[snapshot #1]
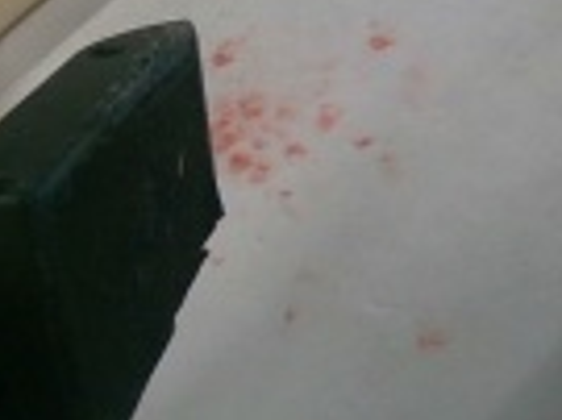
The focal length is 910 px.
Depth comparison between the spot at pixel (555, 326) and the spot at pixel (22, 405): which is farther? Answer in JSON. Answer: {"result": "spot at pixel (555, 326)"}
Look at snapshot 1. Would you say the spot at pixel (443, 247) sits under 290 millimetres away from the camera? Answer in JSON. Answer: {"result": true}
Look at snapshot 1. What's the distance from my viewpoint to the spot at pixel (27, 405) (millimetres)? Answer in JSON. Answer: {"result_mm": 86}
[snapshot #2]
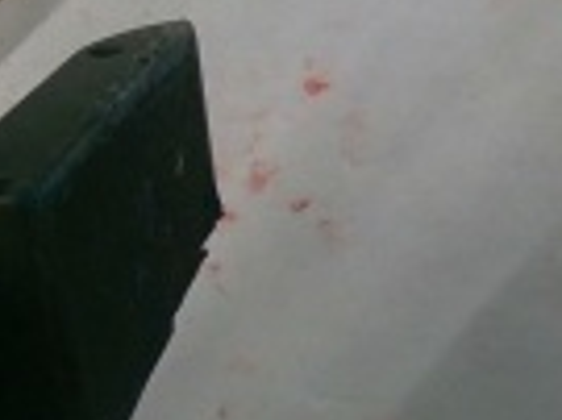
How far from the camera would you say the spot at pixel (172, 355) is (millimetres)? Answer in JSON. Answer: {"result_mm": 145}
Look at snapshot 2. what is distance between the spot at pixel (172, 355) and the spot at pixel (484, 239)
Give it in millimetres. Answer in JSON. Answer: {"result_mm": 51}
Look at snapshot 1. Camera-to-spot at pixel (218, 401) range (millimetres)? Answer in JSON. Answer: {"result_mm": 152}
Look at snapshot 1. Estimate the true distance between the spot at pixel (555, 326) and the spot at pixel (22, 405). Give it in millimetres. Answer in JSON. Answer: {"result_mm": 79}
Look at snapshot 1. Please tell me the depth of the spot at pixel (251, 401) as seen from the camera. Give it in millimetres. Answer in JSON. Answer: {"result_mm": 150}
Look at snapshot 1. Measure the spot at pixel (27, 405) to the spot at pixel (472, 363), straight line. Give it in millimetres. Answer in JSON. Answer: {"result_mm": 72}
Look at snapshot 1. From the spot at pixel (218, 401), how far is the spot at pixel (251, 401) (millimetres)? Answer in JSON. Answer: {"result_mm": 6}
